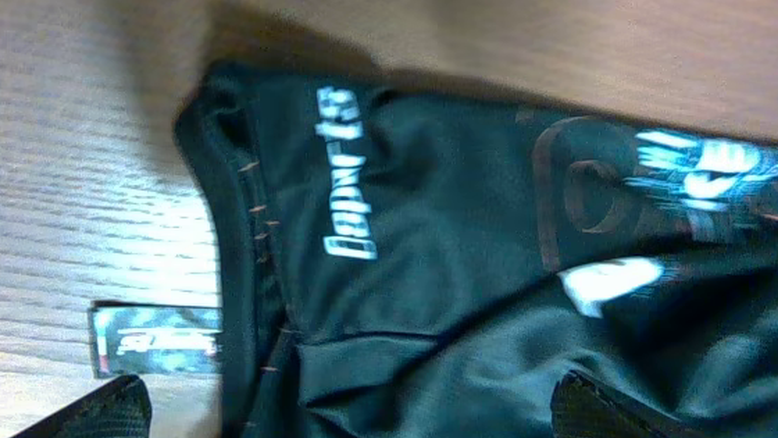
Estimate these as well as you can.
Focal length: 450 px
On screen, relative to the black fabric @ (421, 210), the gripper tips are lower.
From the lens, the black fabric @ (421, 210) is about 0.15 m away.
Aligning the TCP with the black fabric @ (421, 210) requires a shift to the right.
